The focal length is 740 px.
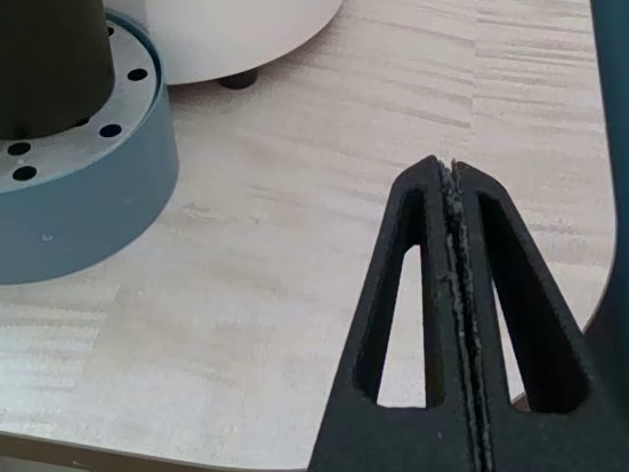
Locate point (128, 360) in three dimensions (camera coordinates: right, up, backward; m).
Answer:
(-0.067, -0.045, -0.277)

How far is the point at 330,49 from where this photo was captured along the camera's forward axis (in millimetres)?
406

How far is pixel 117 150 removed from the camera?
28.1 cm

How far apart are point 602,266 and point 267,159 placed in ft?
0.524

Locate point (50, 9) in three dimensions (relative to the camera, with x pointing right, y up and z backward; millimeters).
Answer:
(-88, 76, -252)

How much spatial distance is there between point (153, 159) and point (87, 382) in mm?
91

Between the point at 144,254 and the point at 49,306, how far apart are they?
41mm

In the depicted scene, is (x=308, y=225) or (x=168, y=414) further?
(x=308, y=225)

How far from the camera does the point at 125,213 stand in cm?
30.1

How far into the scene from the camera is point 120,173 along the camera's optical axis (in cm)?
28.7

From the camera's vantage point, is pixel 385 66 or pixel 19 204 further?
pixel 385 66

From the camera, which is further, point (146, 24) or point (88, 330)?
point (146, 24)

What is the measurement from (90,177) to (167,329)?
0.063 meters

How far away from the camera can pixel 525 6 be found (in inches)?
17.45

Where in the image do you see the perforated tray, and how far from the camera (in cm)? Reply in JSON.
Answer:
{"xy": [22, 210], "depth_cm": 27.1}

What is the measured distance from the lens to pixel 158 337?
0.933 feet

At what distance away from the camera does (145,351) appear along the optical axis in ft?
0.921

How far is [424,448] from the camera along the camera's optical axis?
0.255 ft
